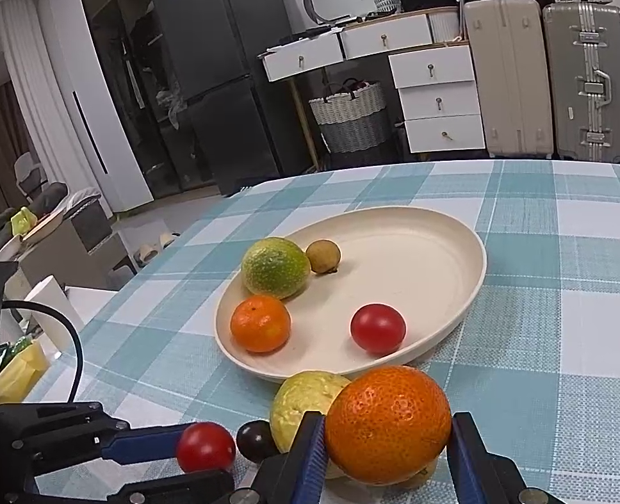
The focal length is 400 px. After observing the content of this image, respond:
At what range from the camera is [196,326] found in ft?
1.12

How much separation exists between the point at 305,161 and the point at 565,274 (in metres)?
2.21

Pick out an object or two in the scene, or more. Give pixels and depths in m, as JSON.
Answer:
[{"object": "held orange", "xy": [388, 426], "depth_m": 0.099}]

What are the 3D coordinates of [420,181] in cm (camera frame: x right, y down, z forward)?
(13.1, -8.9, 46.2)

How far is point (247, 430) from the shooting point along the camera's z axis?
0.573 ft

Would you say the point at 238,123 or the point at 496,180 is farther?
the point at 238,123

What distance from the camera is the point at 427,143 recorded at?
1858mm

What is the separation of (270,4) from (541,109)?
1.62m

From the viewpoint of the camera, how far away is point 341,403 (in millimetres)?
111

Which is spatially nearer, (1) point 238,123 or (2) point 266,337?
(2) point 266,337

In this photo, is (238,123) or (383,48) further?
(238,123)

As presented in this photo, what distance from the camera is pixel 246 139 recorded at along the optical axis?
7.404ft

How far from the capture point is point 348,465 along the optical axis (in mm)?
101

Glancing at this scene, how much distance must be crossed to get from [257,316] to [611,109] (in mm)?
1817

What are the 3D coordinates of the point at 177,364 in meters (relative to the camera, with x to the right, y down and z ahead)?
(-0.113, 0.087, 0.304)

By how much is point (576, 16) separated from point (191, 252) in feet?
5.69

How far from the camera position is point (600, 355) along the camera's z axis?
0.17 metres

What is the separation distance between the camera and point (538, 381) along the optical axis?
0.17 m
